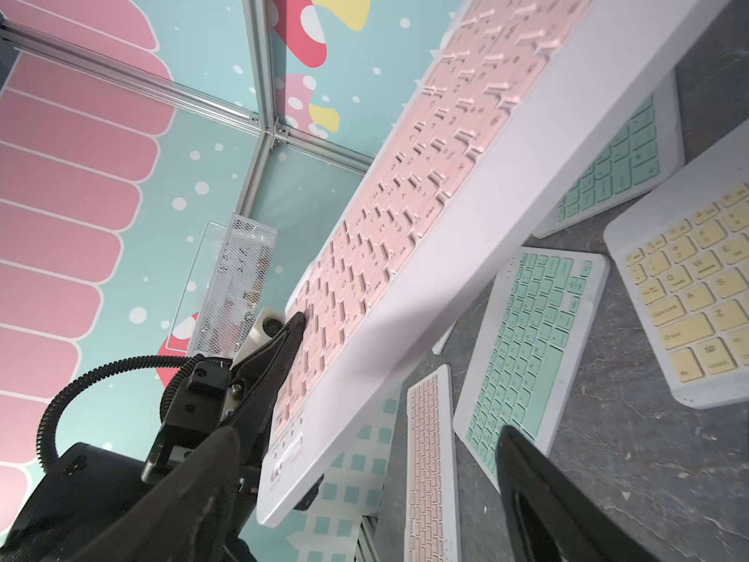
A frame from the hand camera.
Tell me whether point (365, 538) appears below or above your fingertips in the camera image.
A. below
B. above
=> A
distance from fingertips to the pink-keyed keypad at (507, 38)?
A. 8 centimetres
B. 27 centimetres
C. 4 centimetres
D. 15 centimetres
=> D
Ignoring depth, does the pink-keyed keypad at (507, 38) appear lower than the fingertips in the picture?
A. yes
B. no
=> B
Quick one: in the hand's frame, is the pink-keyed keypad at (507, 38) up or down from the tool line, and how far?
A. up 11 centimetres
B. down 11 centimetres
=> A
